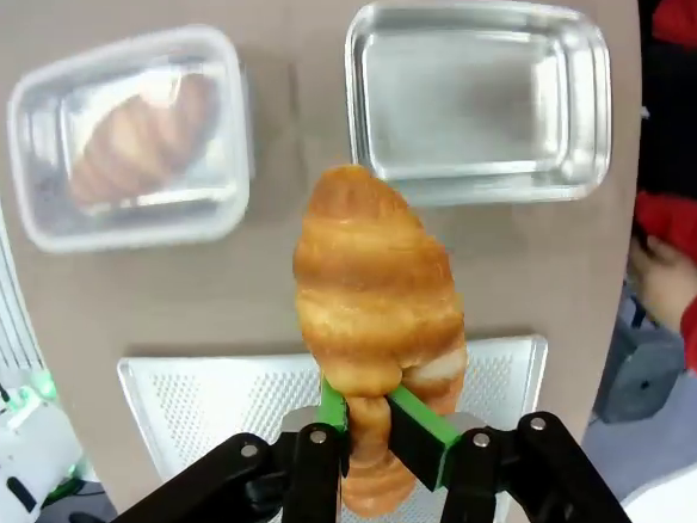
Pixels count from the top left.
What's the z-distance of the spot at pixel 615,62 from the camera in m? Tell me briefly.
Looks like 0.290 meters.
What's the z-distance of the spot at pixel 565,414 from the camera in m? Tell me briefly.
Looks like 0.413 meters.
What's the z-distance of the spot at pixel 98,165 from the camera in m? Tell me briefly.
Looks like 0.274 meters.
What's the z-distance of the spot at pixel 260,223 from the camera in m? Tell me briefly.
Looks like 0.337 meters.
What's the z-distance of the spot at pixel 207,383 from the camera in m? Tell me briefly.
Looks like 0.385 meters.
